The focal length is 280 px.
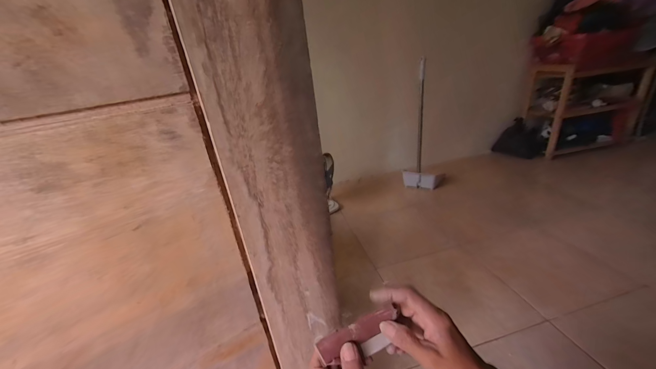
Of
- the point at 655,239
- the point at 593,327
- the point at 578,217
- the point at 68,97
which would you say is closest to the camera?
the point at 68,97

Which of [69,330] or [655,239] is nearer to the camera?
[69,330]

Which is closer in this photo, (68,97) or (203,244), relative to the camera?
(68,97)

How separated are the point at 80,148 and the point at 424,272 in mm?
1081

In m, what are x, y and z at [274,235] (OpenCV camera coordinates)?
(-0.061, 0.058, 0.324)

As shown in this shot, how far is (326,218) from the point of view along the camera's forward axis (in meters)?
0.363

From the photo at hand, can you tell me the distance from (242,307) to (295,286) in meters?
0.070

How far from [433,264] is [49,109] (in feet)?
3.696

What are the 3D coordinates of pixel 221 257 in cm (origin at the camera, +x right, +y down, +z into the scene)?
(-11.1, 7.7, 29.4)

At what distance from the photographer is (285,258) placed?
0.344 metres

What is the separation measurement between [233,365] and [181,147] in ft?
0.914

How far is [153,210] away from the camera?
243 mm

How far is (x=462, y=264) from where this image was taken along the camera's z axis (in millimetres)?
1068

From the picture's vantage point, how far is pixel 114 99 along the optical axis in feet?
0.681

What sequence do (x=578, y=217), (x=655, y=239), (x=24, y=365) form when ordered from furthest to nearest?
(x=578, y=217)
(x=655, y=239)
(x=24, y=365)

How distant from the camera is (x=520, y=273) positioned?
103.3 centimetres

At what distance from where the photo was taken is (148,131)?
0.737 feet

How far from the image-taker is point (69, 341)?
0.237 metres

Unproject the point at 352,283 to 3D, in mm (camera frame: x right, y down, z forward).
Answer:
(97, 390, 1106)

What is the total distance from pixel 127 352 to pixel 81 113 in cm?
22.5

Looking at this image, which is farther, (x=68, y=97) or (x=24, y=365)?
(x=24, y=365)

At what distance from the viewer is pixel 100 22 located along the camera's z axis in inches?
7.52

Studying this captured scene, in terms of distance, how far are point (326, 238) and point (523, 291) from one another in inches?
36.69
